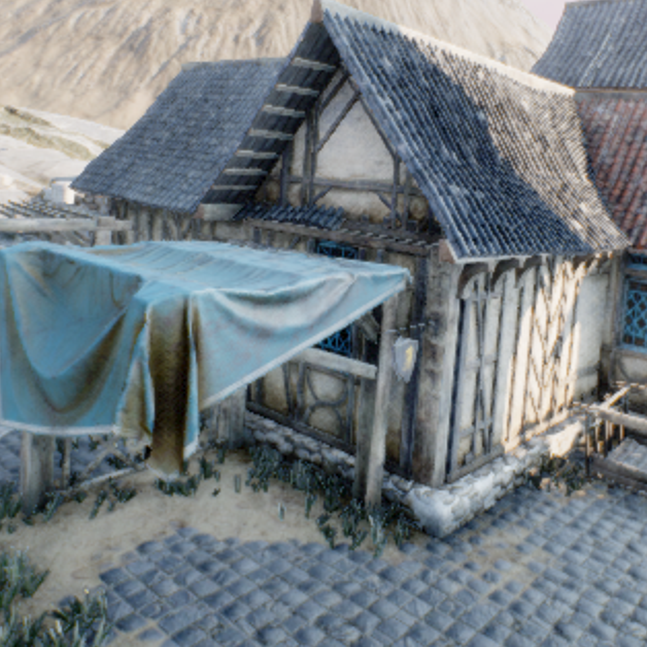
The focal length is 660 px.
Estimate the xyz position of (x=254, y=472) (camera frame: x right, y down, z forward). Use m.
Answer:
(-0.86, 1.95, 9.70)

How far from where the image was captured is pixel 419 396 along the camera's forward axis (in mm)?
8523

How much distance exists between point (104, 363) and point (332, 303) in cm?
223

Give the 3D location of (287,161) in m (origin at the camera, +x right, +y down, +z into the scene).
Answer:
(-0.53, -2.53, 10.09)

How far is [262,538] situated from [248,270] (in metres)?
3.11

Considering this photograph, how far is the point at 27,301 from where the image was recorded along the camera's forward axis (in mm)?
7463

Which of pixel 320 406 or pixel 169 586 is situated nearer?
pixel 169 586

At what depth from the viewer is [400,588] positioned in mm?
7327

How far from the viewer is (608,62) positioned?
52.5 feet

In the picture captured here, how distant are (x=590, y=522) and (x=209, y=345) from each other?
5641mm

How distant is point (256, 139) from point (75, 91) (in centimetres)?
6834

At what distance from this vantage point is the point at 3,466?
9844mm

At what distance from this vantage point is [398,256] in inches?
334

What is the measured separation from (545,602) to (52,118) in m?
29.7

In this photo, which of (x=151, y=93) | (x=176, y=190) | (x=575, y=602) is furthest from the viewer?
(x=151, y=93)

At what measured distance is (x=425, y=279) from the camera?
8.17m

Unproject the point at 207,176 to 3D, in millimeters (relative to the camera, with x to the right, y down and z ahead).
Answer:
(-2059, -2730, 12116)

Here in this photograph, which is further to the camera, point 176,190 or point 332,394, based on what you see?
point 176,190

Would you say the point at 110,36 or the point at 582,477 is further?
the point at 110,36

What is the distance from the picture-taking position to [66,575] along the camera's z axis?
7.54m

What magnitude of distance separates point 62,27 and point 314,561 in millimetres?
85824

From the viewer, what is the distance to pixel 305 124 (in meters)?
9.78

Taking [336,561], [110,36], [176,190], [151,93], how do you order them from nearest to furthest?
[336,561] → [176,190] → [151,93] → [110,36]
